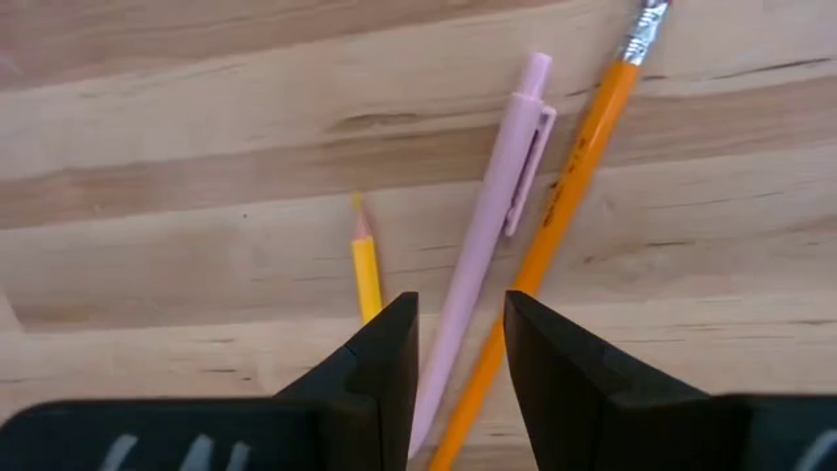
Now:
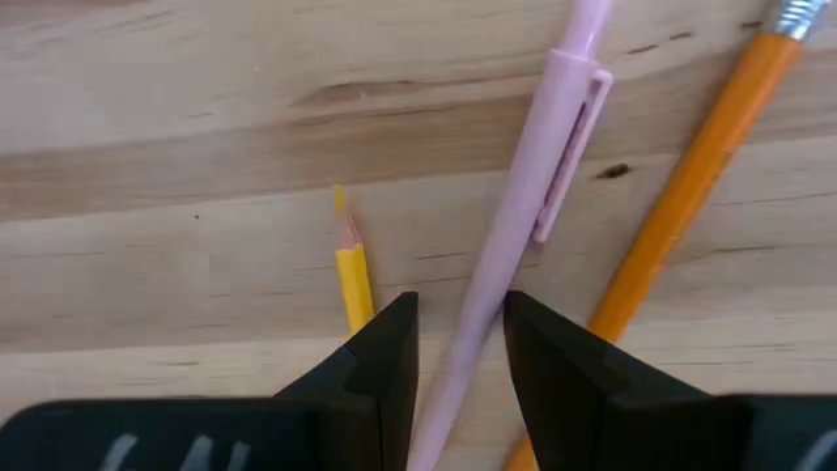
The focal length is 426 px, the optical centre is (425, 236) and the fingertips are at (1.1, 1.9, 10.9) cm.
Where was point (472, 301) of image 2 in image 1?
[457, 287]
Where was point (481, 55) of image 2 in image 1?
[461, 96]
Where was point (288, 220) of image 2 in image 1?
[316, 218]
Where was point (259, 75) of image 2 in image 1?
[303, 108]
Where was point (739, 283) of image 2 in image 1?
[669, 271]
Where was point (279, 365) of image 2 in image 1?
[301, 343]
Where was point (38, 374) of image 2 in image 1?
[100, 350]
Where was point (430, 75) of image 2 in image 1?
[425, 109]
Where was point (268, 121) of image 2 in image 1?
[307, 142]
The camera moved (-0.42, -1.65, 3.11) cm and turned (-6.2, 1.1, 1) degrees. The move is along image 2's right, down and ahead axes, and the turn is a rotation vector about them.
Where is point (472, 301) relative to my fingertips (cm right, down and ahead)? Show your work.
In image 1: (457, 287)
Lens distortion: small
Corrected for the turn = (457, 287) rotated by (6.2, -1.1, -1) degrees = (449, 240)
Parallax in y = 240 - 301 = -61 px
Pixels from centre = 240 - 236 = 4 px
Depth = (focal length · move down - pixels from centre · move ahead) / parallax = (426 · (-1.65) - 4 · 3.11) / (-61) = (-702.9 - 12.44) / (-61) = -715.34 / (-61) = 11.7 cm
Right of the camera = (x - centre x) · depth / focal length = (472 - 425) · 11.7 / 426 = 1.3 cm
Down from the camera = (y - centre y) · depth / focal length = (301 - 236) · 11.7 / 426 = 1.8 cm
Offset = (right, down, depth) - fingertips = (1.3, 1.8, 11.7) - (1.1, 1.9, 10.9) = (0.2, -0.1, 0.8) cm
Between the fingers? maybe
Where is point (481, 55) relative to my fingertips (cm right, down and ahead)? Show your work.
In image 1: (461, 96)
Lens distortion: small
Corrected for the turn = (461, 96) rotated by (6.2, -1.1, -1) degrees = (451, 42)
Parallax in x = 451 - 481 = -30 px
Pixels from centre = 451 - 425 = 26 px
Depth = (focal length · move right - pixels from centre · move ahead) / parallax = (426 · (-0.42) - 26 · 3.11) / (-30) = (-178.92 - 80.86) / (-30) = -259.78 / (-30) = 8.7 cm
Right of the camera = (x - centre x) · depth / focal length = (481 - 425) · 8.7 / 426 = 1.1 cm
Down from the camera = (y - centre y) · depth / focal length = (55 - 236) · 8.7 / 426 = -3.7 cm
Offset = (right, down, depth) - fingertips = (1.1, -3.7, 8.7) - (1.1, 1.9, 10.9) = (0.0, -5.6, -2.2) cm
Between the fingers? no
